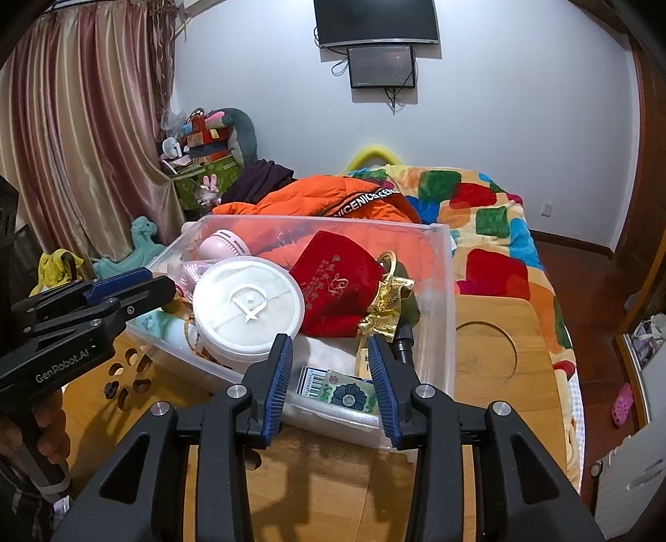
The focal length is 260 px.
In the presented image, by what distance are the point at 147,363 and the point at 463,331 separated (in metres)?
0.310

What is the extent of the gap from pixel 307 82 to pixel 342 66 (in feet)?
0.866

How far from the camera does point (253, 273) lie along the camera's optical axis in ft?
0.487

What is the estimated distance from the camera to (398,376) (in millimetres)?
86

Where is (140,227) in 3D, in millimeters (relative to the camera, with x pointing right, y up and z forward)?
(-1332, 310, 1430)

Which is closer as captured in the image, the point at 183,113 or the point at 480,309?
the point at 480,309

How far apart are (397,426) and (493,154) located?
183.4cm

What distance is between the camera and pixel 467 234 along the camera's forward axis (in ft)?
1.974

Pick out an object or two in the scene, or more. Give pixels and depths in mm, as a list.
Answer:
- red pouch (337,289): 169 mm
- barcode-printed box (314,382): 139 mm

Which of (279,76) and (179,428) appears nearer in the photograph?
(179,428)

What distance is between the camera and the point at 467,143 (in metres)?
1.367

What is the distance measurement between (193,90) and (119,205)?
1.108 metres

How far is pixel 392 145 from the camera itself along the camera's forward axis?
5.042 ft

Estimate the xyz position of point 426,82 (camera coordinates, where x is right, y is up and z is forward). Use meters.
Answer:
(0.576, 1.156, 1.208)

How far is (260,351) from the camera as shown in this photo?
0.124 meters

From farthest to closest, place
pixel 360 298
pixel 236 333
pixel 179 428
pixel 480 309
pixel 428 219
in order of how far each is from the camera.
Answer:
pixel 428 219 > pixel 480 309 > pixel 360 298 > pixel 236 333 > pixel 179 428

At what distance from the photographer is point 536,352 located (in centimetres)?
17.6

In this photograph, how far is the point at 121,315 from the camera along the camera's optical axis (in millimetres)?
103
